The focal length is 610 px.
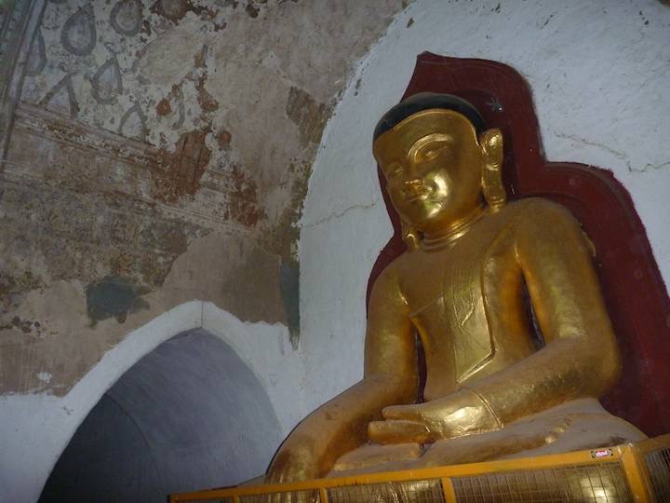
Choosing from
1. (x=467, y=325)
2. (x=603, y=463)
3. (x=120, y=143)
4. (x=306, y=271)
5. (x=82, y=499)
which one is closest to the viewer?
(x=603, y=463)

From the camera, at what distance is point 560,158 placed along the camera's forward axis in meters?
2.80

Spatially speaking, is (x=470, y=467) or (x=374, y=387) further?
(x=374, y=387)

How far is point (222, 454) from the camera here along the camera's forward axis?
12.6ft

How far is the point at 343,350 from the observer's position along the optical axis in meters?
3.48

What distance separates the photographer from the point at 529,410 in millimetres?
2037

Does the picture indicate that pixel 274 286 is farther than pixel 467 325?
Yes

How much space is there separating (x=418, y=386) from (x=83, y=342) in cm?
163

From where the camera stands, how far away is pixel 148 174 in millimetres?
3406

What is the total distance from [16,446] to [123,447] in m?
2.12

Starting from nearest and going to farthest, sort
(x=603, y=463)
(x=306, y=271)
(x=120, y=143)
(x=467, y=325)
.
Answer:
(x=603, y=463) → (x=467, y=325) → (x=120, y=143) → (x=306, y=271)

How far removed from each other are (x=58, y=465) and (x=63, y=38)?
4113 mm

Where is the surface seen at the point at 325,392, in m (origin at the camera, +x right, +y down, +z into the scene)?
(-0.06, 0.81, 3.52)

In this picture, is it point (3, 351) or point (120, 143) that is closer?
point (3, 351)

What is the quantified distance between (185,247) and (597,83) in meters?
2.28

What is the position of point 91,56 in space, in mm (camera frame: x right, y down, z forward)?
(-1247, -999, 3135)

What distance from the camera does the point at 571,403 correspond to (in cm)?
208

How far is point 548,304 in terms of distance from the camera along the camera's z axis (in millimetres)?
2326

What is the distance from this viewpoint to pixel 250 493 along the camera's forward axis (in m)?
2.09

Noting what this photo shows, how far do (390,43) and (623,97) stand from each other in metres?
1.63

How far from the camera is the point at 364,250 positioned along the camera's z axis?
11.7ft

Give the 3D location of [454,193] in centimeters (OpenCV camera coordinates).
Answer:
(54, -26, 275)

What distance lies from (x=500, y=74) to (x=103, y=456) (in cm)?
417
